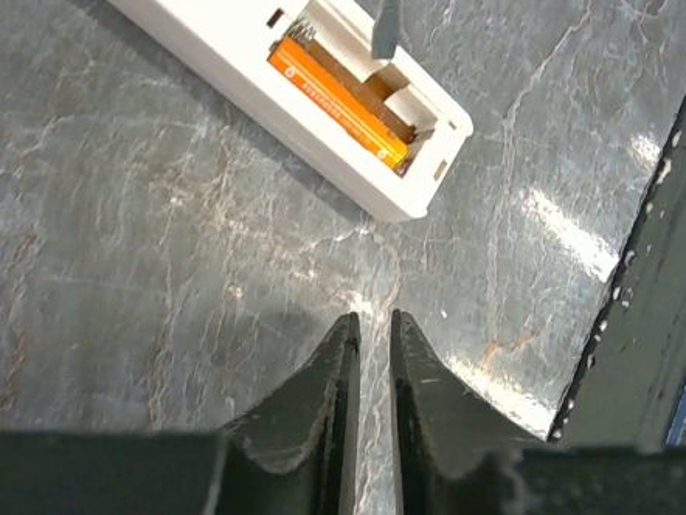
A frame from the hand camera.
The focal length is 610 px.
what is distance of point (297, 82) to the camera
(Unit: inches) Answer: 5.7 inches.
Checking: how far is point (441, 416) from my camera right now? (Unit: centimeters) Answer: 8.5 centimeters, roughly.
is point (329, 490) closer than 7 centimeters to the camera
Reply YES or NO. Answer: NO
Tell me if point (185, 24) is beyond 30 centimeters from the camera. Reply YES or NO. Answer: NO
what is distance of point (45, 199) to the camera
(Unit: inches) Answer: Its depth is about 5.4 inches.
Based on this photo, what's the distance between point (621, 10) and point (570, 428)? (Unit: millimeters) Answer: It comes to 161 millimeters.
